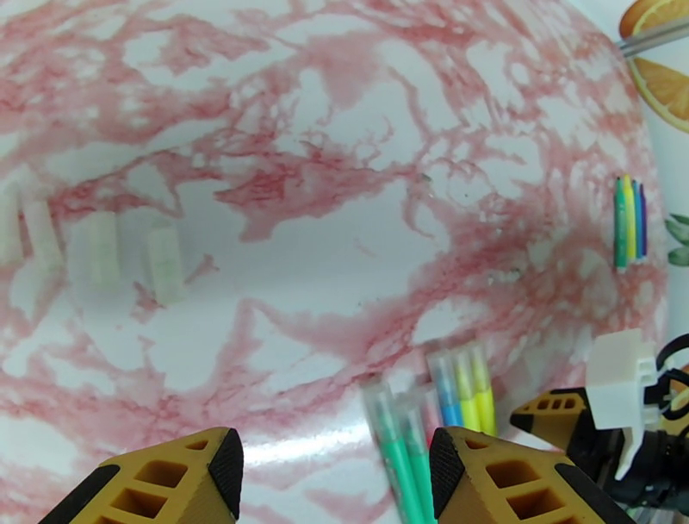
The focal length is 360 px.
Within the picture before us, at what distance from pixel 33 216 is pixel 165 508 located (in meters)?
0.169

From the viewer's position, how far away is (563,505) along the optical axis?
0.046 metres

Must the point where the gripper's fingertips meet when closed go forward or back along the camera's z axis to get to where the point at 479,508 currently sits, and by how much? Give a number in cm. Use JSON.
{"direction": "back", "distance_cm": 3.4}

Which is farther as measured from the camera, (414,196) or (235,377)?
(414,196)

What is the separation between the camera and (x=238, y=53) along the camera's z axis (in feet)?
0.593

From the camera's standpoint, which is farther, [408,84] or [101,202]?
[408,84]

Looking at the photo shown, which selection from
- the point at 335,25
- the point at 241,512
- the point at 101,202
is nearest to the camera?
the point at 101,202

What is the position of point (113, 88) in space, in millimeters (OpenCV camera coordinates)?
(-123, -98, 153)

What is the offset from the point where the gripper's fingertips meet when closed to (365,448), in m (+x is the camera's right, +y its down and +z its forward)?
(0.016, 0.064, 0.116)

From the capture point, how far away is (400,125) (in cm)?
22.0

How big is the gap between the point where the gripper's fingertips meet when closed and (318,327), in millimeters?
108

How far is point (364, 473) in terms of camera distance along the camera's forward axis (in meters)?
0.206

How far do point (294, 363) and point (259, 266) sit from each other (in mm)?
54

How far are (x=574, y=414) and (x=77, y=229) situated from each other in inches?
12.84

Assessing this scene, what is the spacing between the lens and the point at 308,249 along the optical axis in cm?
19.6

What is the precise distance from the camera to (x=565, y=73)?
0.317 meters

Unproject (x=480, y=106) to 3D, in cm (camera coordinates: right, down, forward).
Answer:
(11.2, -12.5, 25.0)

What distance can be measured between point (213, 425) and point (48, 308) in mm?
108

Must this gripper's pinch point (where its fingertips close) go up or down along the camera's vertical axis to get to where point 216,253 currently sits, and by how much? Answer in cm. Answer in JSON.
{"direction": "up", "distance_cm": 5.5}

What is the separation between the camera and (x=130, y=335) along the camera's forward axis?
0.159 metres

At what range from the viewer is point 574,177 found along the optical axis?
0.991 feet

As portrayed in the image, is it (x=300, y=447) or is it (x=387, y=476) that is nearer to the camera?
(x=300, y=447)

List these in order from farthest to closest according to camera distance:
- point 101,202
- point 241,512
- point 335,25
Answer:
point 335,25 → point 241,512 → point 101,202

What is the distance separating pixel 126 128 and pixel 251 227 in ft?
0.293

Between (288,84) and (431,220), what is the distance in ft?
0.398

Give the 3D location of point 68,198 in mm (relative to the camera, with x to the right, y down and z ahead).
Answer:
(-138, -35, 146)

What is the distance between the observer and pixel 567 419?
7.99 inches
